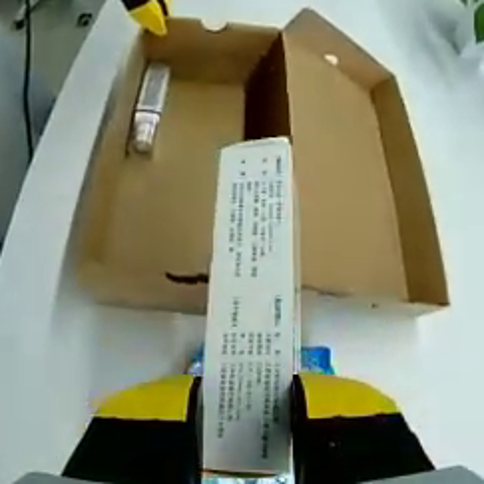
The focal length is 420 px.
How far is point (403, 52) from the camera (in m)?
0.621
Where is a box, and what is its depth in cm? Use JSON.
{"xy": [295, 80], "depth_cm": 40.1}
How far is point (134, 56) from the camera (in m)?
0.397
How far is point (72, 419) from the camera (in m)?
0.276
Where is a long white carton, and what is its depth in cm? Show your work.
Pixel: (251, 319)
Edge pixels: (207, 303), (297, 307)
Size in pixels = √((297 − 207)² + (307 − 303)²) = 90 px
Actual size ≈ 2.8 cm
Depth = focal length × actual size ÷ size in pixels = 420 × 2.8 ÷ 90 = 13.1 cm
